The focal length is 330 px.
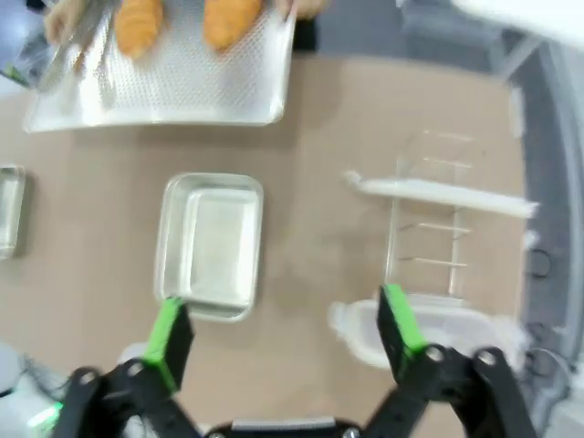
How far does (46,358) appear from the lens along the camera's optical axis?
48.6cm

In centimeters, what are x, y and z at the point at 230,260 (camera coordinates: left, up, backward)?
(9.1, -5.0, -45.4)

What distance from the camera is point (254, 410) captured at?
16.31 inches

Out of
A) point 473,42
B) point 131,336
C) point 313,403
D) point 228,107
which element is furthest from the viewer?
point 473,42

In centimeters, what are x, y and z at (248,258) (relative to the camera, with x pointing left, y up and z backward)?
(6.5, -4.6, -44.9)

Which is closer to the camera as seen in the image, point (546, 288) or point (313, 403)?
point (313, 403)

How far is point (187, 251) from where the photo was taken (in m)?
0.467

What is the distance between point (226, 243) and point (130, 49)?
31.0cm

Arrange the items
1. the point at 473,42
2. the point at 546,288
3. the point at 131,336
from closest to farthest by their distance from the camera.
the point at 131,336 → the point at 546,288 → the point at 473,42

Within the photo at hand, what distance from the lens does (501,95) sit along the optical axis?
44.2 centimetres

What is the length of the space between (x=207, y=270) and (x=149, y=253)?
10.6 cm

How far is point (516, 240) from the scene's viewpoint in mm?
404

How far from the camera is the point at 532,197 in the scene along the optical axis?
1374mm

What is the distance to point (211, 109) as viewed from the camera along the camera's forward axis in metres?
0.362

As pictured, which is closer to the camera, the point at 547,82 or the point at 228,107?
the point at 228,107

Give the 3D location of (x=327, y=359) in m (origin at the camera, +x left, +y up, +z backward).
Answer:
(-0.041, -0.179, -0.414)

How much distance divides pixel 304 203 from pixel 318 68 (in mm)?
225

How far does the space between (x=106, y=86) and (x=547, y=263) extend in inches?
71.67

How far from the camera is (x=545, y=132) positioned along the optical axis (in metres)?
1.392

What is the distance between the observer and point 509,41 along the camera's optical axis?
1.418 metres

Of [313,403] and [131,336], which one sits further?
[131,336]

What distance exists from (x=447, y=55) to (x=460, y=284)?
153.1 centimetres

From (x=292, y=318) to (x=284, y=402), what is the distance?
4.78 inches
